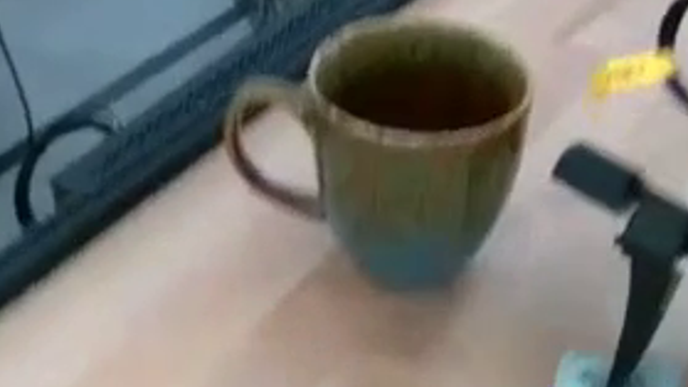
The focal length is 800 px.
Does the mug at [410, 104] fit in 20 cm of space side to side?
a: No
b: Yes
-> b: Yes
